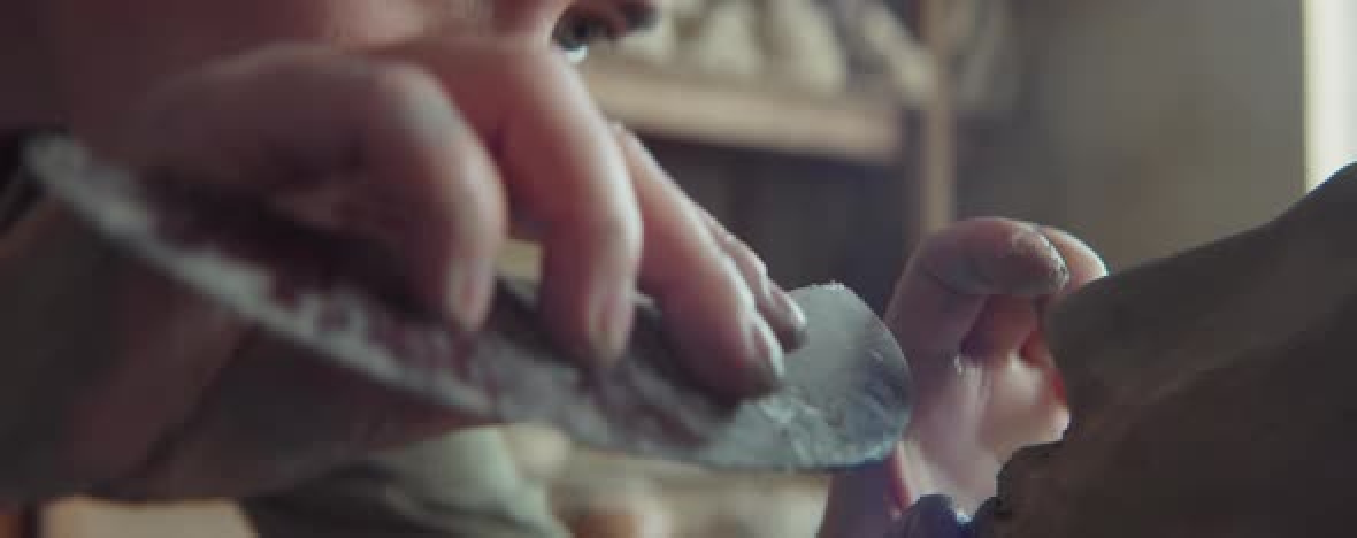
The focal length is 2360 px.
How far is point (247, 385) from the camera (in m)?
0.42
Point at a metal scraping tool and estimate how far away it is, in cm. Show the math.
Pixel: (511, 352)
Edges: (28, 166), (891, 442)
Size in the image = √((891 - 28)² + (442 - 166)²) = 906 px
True size ≈ 15.0 cm
Depth = focal length · true size / size in the image = 2360 · 15.0 / 906 = 39.1 cm
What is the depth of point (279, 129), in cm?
37.7
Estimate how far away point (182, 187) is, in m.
0.37
